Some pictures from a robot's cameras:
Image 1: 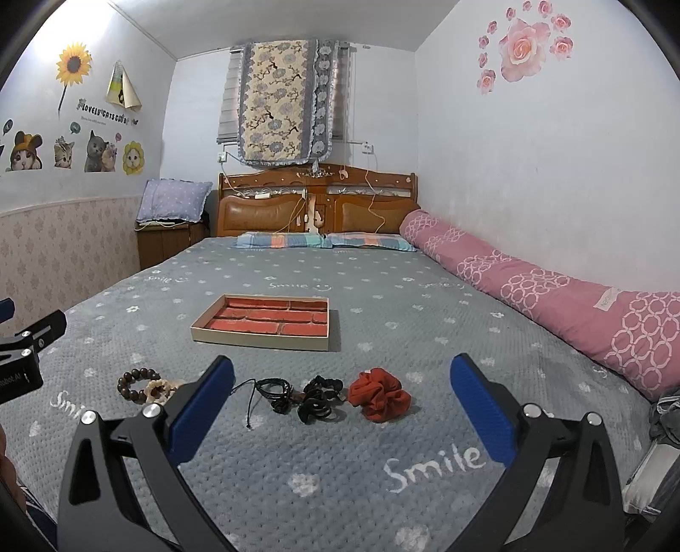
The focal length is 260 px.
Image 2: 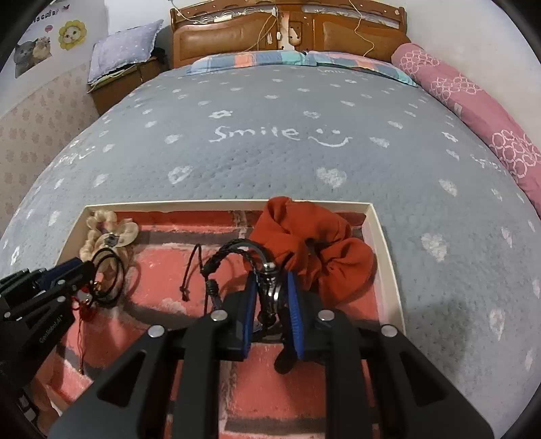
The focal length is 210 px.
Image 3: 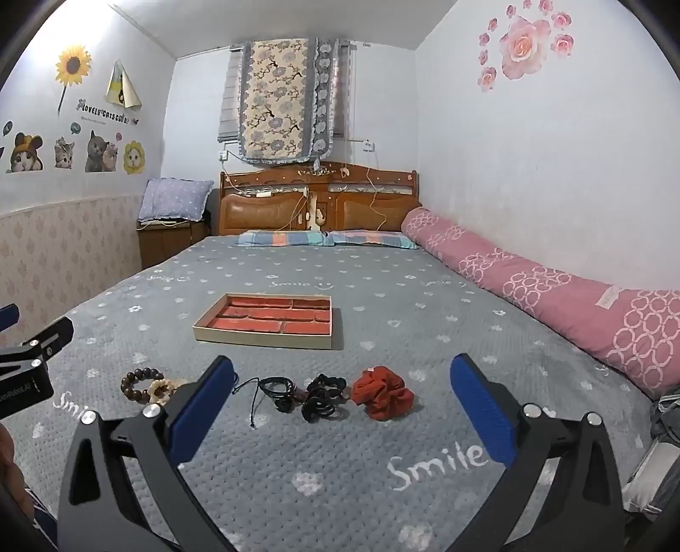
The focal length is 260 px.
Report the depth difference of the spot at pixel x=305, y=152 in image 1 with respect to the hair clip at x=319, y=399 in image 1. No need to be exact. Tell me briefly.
It's 1658 mm farther away.
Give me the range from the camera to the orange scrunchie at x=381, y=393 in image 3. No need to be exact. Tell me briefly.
I'd say 348 mm.
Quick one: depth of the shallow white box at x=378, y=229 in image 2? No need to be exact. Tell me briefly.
Roughly 154 mm.
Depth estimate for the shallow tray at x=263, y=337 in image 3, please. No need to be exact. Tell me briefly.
I'd say 554 mm.
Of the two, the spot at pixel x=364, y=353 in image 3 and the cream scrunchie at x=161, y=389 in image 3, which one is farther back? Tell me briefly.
The more distant is the spot at pixel x=364, y=353 in image 3.
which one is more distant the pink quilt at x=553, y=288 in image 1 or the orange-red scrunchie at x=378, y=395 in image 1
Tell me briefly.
I'd go with the pink quilt.
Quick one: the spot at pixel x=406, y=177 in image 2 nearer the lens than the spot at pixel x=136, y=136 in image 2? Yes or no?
yes
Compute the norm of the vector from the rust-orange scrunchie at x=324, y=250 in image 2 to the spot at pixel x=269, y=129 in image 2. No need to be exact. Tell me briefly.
Best guess: 266 mm.
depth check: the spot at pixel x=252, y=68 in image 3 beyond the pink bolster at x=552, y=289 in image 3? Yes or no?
yes
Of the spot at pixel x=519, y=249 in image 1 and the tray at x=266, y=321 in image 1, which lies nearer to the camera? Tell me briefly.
The tray at x=266, y=321 in image 1 is nearer.
